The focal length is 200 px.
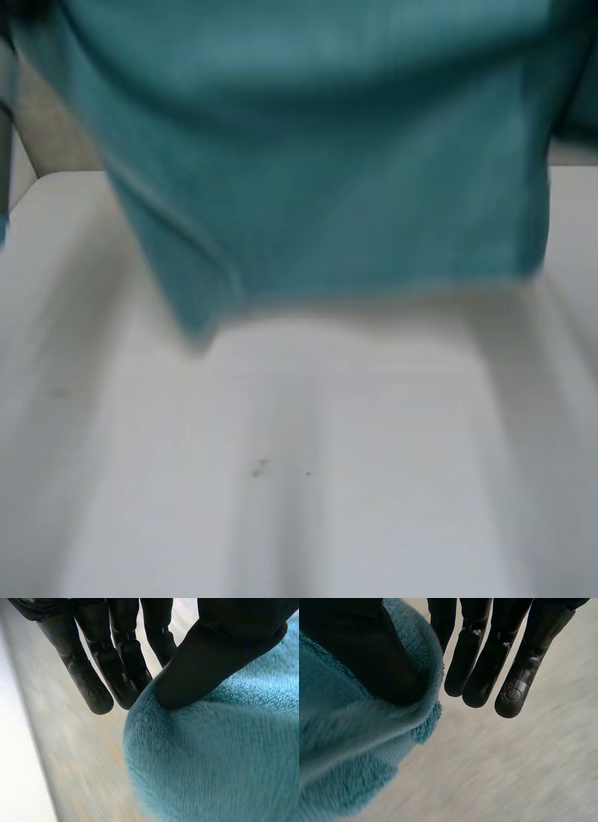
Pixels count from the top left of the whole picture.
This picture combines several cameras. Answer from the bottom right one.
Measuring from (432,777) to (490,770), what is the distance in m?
0.16

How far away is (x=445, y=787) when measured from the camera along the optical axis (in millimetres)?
553

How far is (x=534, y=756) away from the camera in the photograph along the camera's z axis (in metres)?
0.58

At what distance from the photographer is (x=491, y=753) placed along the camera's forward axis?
1.883 feet

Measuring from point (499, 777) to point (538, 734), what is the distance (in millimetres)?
167

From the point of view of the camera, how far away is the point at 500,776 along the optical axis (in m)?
0.57

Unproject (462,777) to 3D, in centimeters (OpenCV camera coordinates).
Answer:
(3.9, 18.9, 56.0)

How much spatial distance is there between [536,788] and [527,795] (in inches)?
1.24

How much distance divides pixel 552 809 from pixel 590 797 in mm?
111

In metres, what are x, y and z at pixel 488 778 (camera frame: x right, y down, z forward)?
(0.112, 0.194, 0.566)

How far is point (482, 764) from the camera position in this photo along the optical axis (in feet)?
1.87

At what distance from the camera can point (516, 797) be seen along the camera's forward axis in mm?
568

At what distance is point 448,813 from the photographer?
1.790ft

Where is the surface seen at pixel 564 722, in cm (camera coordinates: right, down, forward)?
(33.5, 3.6, 58.3)

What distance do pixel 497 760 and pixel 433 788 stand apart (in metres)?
0.20

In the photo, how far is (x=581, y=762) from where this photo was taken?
1.880 feet

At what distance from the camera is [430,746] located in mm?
560

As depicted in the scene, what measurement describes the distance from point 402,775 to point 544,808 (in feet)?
1.35
